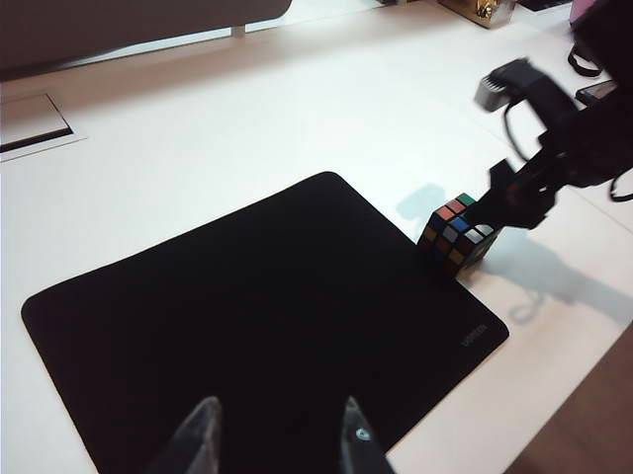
Distance from the claw tips to the cube is estimated at 40 centimetres.
